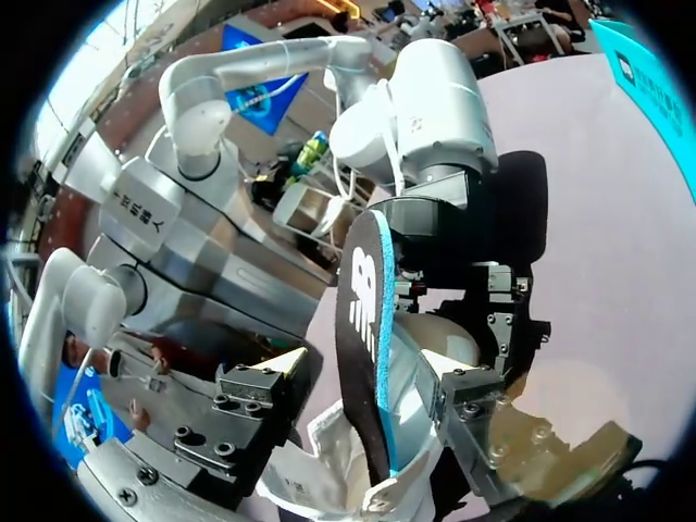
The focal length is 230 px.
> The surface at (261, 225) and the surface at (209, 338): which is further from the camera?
The surface at (209, 338)
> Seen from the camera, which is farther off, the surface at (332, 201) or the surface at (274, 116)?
The surface at (332, 201)
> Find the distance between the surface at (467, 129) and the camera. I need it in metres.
0.15 m
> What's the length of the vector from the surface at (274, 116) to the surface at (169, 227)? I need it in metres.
1.42 m
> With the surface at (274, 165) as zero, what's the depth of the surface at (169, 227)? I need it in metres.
-1.66 m
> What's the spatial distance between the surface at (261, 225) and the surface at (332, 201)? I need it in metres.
1.26 m
